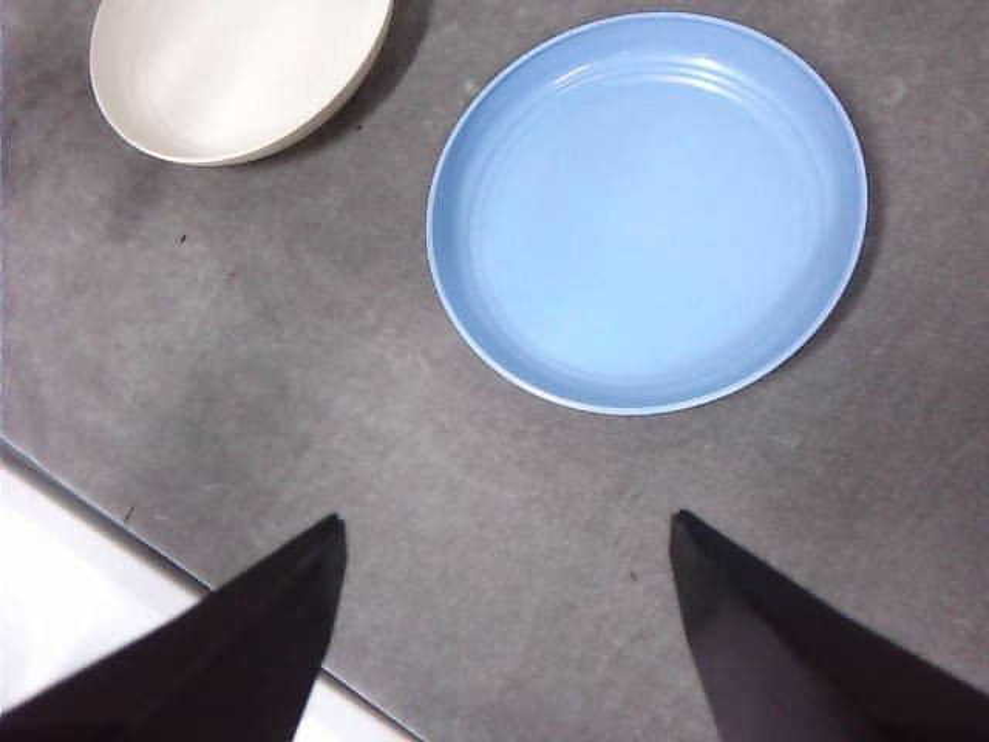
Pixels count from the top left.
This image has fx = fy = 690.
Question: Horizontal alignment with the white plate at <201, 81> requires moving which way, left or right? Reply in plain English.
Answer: To center on the white plate at <201, 81>, the arm must translate left.

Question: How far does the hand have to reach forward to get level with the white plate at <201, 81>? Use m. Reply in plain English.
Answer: The white plate at <201, 81> lies ahead of the gripper tips, along the gripper axis, by 0.356 m.

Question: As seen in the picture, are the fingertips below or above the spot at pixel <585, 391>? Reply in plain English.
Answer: The fingertips appear below the spot at pixel <585, 391> in the picture.

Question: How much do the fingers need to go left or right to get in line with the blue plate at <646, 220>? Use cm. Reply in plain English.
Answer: Taken left-right from the claw, the blue plate at <646, 220> is located 6.8 cm right.

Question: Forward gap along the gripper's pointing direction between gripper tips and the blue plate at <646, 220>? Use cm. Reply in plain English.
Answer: In the pointing direction, the distance still to close between the jaws and the blue plate at <646, 220> is 24.1 cm.

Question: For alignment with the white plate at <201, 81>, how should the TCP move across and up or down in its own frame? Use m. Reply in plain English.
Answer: To line the gripper up with the white plate at <201, 81> in its own frame, it should move 0.185 m left and 0.081 m up.

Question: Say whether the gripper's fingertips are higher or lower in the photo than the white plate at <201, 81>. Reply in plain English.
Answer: The gripper's fingertips are lower in the photo.

